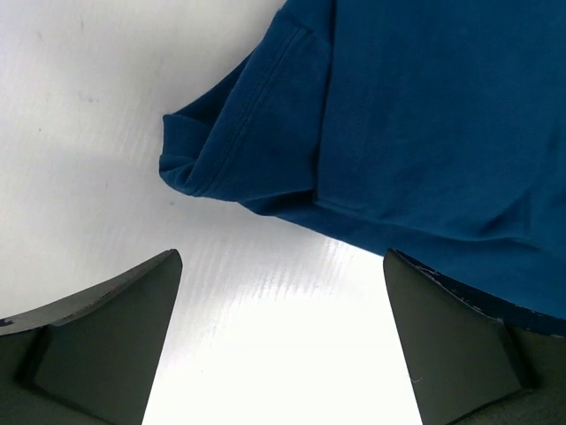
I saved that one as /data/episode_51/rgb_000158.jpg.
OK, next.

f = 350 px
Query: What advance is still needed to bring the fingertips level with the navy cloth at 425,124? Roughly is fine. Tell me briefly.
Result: About 7cm along the axis.
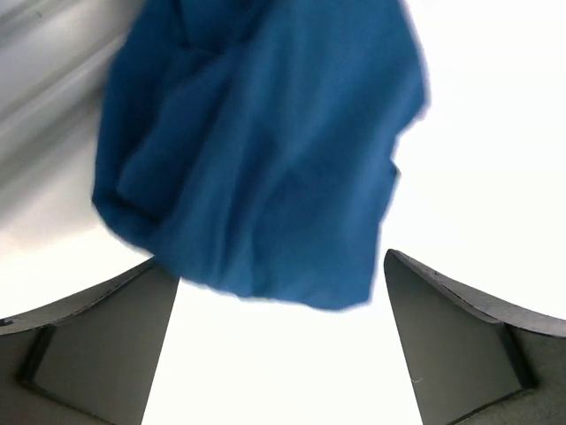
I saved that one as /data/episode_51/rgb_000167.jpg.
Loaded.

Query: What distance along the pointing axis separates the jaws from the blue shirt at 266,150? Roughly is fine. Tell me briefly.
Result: The blue shirt at 266,150: 4cm.
